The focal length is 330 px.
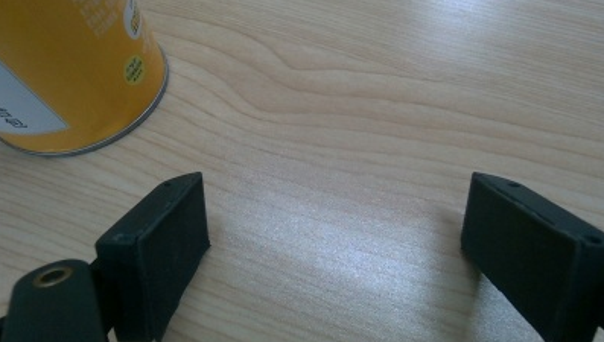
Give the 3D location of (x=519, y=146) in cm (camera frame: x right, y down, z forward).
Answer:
(7.8, -0.9, 11.8)

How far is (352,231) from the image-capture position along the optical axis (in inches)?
4.09

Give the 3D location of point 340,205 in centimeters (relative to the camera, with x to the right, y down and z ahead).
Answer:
(1.2, 1.1, 10.8)

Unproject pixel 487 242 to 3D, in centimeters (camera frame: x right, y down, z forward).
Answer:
(4.6, 1.8, 8.0)

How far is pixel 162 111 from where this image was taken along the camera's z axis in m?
0.128

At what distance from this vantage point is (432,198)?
0.109m

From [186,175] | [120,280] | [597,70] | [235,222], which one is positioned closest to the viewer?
[120,280]

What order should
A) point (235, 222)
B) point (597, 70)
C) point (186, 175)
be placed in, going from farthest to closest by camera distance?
point (597, 70) → point (235, 222) → point (186, 175)

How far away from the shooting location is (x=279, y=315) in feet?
0.304

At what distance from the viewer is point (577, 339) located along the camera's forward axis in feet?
0.204

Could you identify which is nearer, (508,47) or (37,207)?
(37,207)

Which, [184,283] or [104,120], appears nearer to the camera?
[184,283]

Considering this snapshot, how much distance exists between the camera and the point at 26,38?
0.084 metres

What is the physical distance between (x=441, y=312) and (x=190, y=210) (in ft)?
0.243

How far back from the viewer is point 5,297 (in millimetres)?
96

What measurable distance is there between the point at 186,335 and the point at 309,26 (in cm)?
13.0

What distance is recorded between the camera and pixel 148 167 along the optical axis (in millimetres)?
116

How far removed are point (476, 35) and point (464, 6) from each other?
0.020m

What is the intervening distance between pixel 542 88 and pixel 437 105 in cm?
4.5

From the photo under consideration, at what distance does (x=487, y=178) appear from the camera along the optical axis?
83 millimetres

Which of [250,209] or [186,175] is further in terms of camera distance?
[250,209]

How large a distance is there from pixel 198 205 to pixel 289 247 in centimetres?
3.3

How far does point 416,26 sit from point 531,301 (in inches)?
4.86
